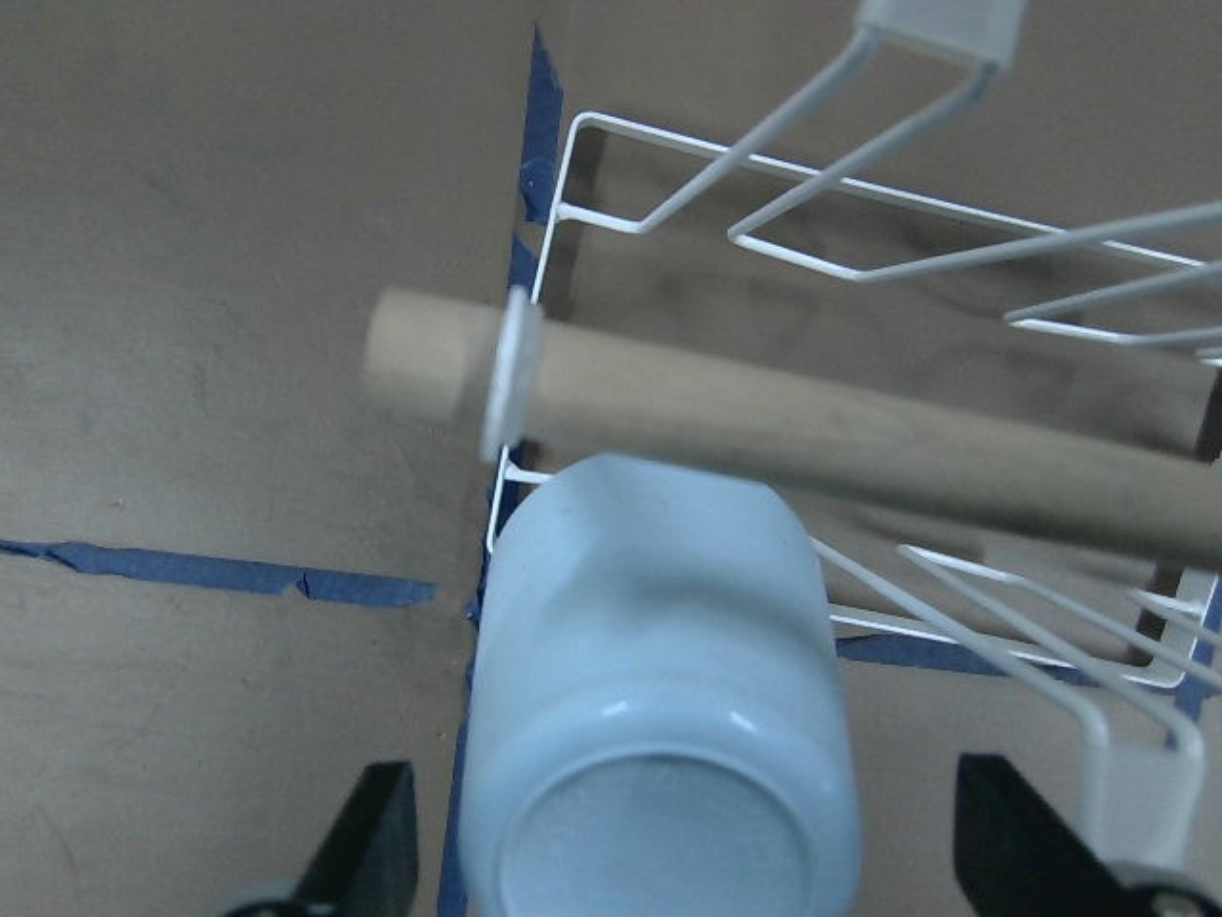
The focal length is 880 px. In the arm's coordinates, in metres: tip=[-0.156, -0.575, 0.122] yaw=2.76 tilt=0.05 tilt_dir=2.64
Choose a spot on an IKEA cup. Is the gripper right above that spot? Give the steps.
IKEA cup: at (659, 767)
Spot straight below the gripper: (682, 785)
Offset right in the picture ≈ -0.007 m
Offset up in the picture ≈ 0.023 m
Picture right, in the arm's axes = (cos(yaw), sin(yaw)) = (cos(2.76), sin(2.76)) = (-0.928, 0.372)
Picture up, in the arm's axes = (-sin(yaw), cos(yaw)) = (-0.372, -0.928)
Move = offset right × picture right + offset up × picture up = -0.007 × (-0.928, 0.372) + 0.023 × (-0.372, -0.928) = (-0.002, -0.024) m
Target = tip + move = (-0.156, -0.575) + (-0.002, -0.024) = (-0.158, -0.599) m
Length of the move = √((-0.002)² + (-0.024)²) = 0.024 m
Lined up (within 0.02 m)? 0.024 ≥ 0.02, so no
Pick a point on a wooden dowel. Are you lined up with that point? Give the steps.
Wooden dowel: at (764, 409)
Spot straight below the gripper: (682, 785)
Offset right in the picture ≈ 0.003 m
Offset up in the picture ≈ 0.070 m
Picture right, in the arm's axes = (cos(yaw), sin(yaw)) = (cos(2.76), sin(2.76)) = (-0.928, 0.372)
Picture up, in the arm's axes = (-sin(yaw), cos(yaw)) = (-0.372, -0.928)
Move = offset right × picture right + offset up × picture up = 0.003 × (-0.928, 0.372) + 0.070 × (-0.372, -0.928) = (-0.029, -0.064) m
Target = tip + move = (-0.156, -0.575) + (-0.029, -0.064) = (-0.185, -0.639) m
Length of the move = √((-0.029)² + (-0.064)²) = 0.070 m
Lined up (within 0.02 m)? 0.070 ≥ 0.02, so no
